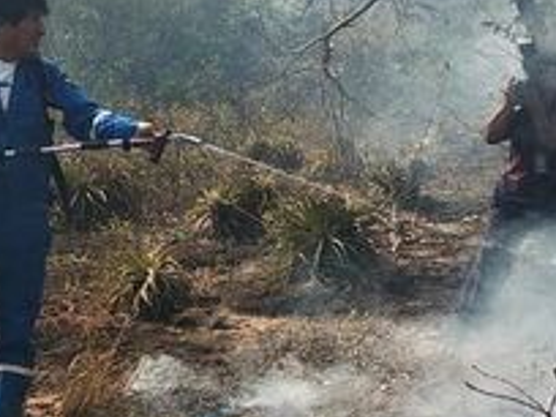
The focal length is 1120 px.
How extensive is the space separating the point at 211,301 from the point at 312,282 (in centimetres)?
76

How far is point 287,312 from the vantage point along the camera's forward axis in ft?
24.9

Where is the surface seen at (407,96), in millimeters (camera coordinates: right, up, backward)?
(1710, 1472, -14740)

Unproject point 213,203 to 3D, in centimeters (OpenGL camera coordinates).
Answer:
(-53, 5, -947)

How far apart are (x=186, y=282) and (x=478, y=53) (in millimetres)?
7318

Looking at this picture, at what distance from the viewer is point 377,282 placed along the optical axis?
26.7 ft

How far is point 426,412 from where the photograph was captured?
5612 mm

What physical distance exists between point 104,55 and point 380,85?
4.55 meters

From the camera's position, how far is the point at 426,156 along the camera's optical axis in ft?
43.8

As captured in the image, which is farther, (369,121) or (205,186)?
(369,121)

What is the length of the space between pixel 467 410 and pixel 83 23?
12.8m

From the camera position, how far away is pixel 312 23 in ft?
48.8

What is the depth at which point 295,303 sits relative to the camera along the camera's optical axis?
774 cm

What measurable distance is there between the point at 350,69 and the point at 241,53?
8.81ft

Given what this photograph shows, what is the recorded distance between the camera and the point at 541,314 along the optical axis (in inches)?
271

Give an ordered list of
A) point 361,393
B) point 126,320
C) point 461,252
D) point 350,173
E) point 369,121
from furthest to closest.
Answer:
1. point 369,121
2. point 350,173
3. point 461,252
4. point 126,320
5. point 361,393

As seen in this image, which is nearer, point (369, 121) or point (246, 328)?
point (246, 328)

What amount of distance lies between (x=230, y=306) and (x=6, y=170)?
315cm

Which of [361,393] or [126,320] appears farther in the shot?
[126,320]

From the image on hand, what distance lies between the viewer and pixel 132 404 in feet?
18.5

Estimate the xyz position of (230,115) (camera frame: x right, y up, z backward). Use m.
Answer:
(-0.60, 1.18, -14.34)

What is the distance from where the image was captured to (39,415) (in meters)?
5.53

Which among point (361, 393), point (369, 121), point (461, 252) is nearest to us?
point (361, 393)
